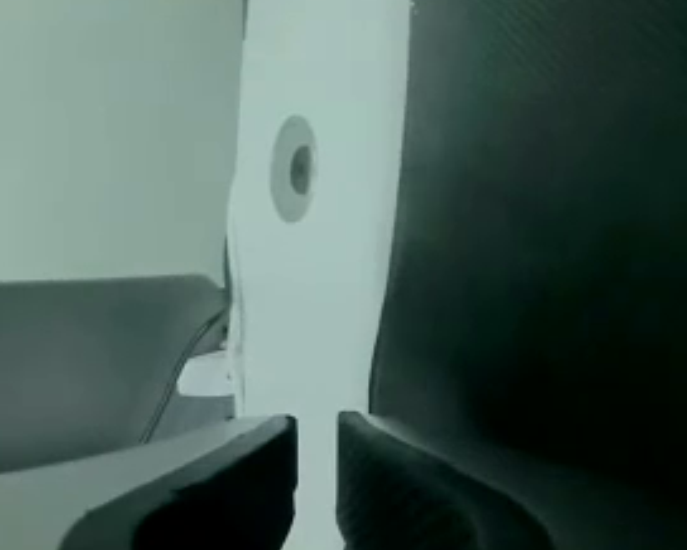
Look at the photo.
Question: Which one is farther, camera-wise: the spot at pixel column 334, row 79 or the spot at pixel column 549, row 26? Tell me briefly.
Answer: The spot at pixel column 334, row 79, by depth.

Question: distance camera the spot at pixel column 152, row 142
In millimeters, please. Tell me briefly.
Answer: 500 millimeters, roughly.

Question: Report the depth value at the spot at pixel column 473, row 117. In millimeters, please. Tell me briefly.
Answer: About 118 millimeters from the camera.

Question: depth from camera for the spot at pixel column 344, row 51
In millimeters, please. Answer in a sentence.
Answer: I'd say 188 millimeters.

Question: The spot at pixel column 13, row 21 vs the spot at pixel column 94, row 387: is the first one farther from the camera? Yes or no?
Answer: Yes.

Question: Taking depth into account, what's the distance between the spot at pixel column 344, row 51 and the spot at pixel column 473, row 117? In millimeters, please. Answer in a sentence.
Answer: I'd say 107 millimeters.

